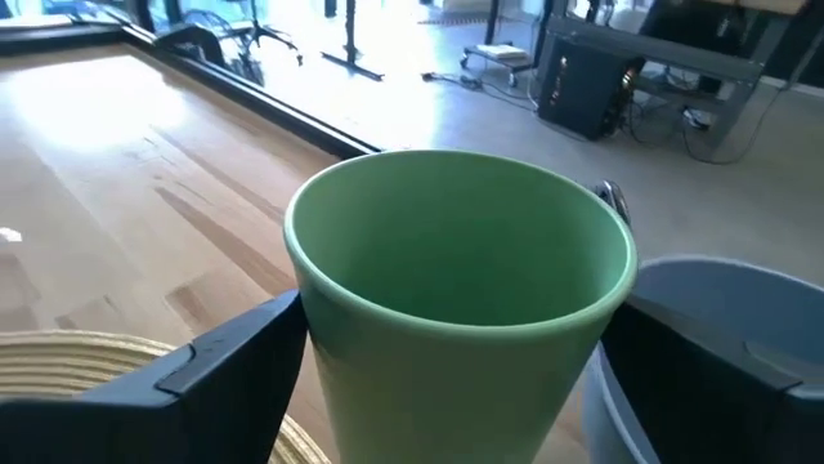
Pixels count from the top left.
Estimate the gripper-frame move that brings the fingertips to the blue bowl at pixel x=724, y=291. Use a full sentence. The TCP reaches the blue bowl at pixel x=724, y=291 after a tool-frame translation of 13.3 cm to the right, 3.9 cm down and 7.9 cm forward.
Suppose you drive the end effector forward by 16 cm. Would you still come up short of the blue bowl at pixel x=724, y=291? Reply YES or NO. NO
